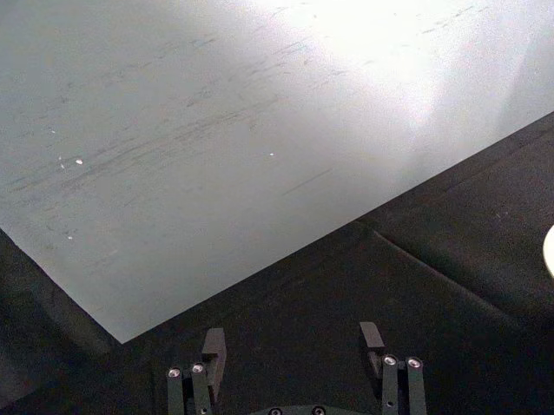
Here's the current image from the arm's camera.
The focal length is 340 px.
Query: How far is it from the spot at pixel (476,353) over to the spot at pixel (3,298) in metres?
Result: About 0.626 meters.
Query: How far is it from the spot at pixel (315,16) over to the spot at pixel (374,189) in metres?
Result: About 0.397 meters.
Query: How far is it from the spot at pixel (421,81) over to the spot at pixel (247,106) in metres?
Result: About 0.408 meters.
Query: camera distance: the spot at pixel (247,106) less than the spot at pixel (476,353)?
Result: Nope.
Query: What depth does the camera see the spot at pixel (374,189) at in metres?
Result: About 0.811 meters.
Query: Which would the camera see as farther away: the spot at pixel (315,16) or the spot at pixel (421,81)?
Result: The spot at pixel (421,81).
